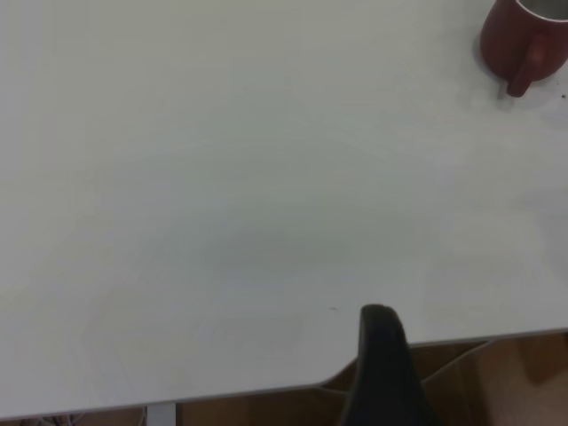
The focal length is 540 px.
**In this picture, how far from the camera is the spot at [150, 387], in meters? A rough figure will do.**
Approx. 0.44 m

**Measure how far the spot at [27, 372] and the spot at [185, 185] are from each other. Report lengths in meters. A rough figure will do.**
Approx. 0.21 m

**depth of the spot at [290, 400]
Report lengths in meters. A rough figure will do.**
Approx. 1.20 m

